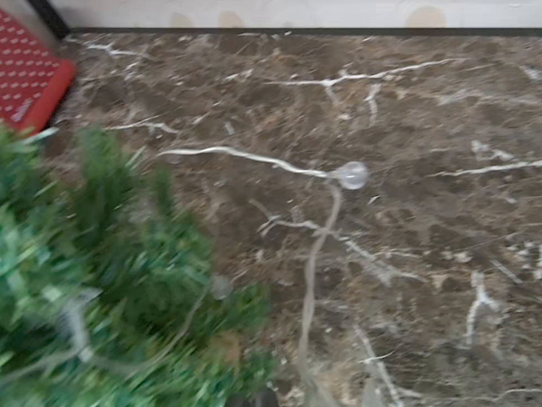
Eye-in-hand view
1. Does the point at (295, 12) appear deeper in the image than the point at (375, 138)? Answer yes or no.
Yes
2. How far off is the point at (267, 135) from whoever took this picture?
Approximately 53.6 cm
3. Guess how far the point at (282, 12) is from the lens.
Approximately 64.5 cm
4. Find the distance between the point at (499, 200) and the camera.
Approximately 42.4 cm
